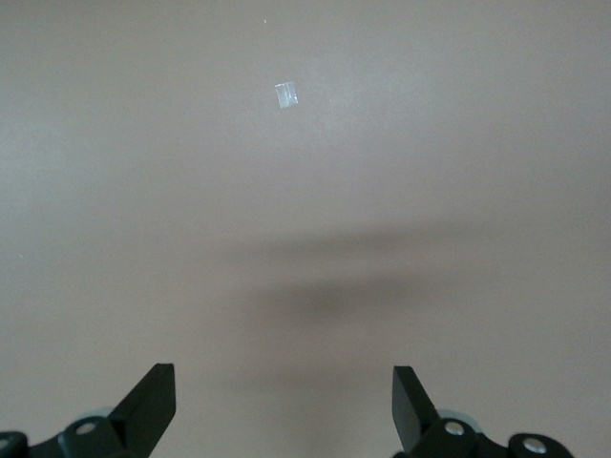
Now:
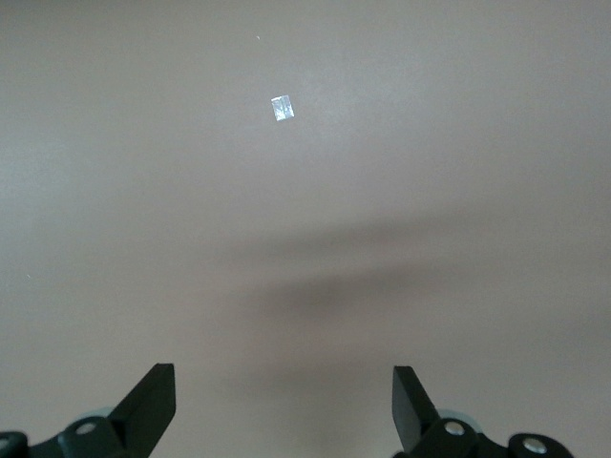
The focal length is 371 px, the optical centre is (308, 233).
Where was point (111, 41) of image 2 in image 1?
[114, 19]
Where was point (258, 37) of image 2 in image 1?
[264, 21]
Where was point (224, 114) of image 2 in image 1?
[227, 99]
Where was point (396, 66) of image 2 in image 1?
[404, 56]
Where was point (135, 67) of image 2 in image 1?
[138, 46]
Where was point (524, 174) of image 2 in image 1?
[530, 173]
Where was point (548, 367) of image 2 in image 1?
[545, 372]
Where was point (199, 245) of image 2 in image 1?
[195, 232]
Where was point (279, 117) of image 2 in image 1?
[282, 104]
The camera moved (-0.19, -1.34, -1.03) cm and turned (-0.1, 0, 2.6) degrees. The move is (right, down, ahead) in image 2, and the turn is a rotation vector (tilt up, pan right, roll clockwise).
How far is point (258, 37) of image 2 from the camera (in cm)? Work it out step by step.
In image 1: (264, 21)
Lens distortion: small
Corrected for the turn = (264, 21) rotated by (0.1, 0, -2.6) degrees = (254, 22)
Parallax in y = 22 − 37 = -15 px
Pixels from centre = 22 − 233 = -211 px
Depth = (focal length × move down − pixels from centre × move ahead) ÷ parallax = (371 × (-1.34) − (-211) × (-1.03)) ÷ (-15) = (-497.14 − 217.33) ÷ (-15) = -714.47 ÷ (-15) = 47.6 cm
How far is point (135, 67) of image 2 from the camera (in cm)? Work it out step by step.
In image 1: (138, 46)
Lens distortion: small
Corrected for the turn = (138, 46) rotated by (0.1, 0, -2.6) degrees = (130, 53)
Parallax in y = 53 − 67 = -14 px
Pixels from centre = 53 − 233 = -180 px
Depth = (focal length × move down − pixels from centre × move ahead) ÷ parallax = (371 × (-1.34) − (-180) × (-1.03)) ÷ (-14) = (-497.14 − 185.4) ÷ (-14) = -682.54 ÷ (-14) = 48.8 cm
